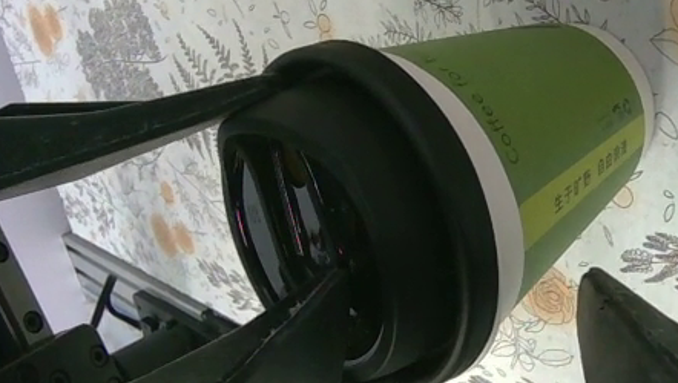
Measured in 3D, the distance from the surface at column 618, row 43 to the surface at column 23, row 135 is 17.1 cm.
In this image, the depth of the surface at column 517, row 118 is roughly 15.1 cm.
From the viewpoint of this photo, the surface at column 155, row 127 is 14.9 cm away.
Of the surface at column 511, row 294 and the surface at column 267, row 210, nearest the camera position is the surface at column 511, row 294.
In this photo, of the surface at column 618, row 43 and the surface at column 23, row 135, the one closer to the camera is the surface at column 23, row 135.
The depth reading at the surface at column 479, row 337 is 14.2 cm.
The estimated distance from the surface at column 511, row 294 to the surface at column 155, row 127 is 8.4 cm.
